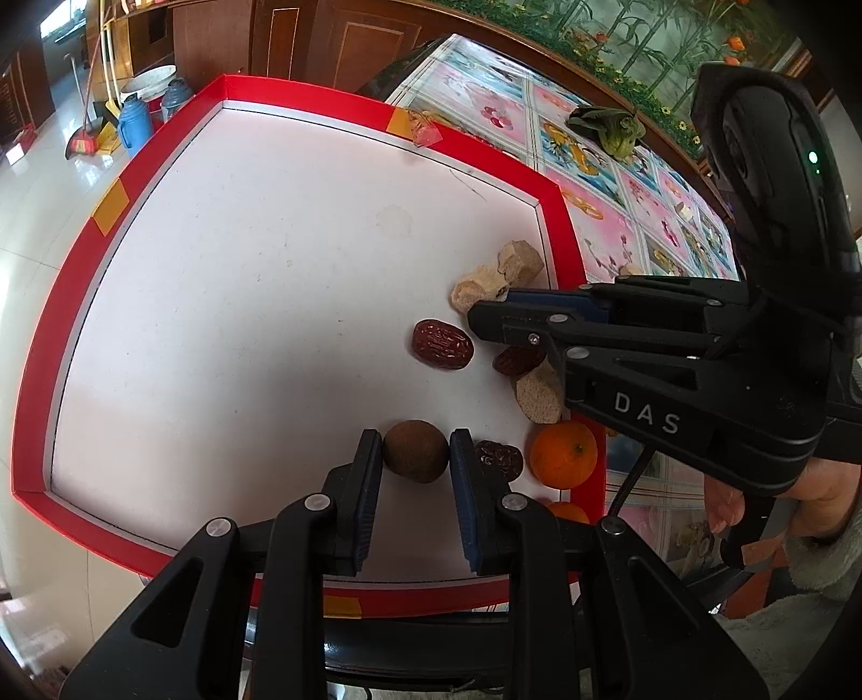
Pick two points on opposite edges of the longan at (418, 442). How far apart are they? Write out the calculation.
Real size: about 2.2 cm
Edges: (405, 478), (426, 422)
Size in the image = sqrt((426 - 405)^2 + (478 - 422)^2) = 60 px
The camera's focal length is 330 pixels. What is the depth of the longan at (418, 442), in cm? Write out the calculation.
Distance = focal length * real size / size in the image = 330 * 2.2 / 60 = 12.1 cm
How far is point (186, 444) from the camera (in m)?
0.102
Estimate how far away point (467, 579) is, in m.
0.122
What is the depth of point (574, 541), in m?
0.065
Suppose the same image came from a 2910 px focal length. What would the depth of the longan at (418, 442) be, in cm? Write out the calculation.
Distance = focal length * real size / size in the image = 2910 * 2.2 / 60 = 106.7 cm
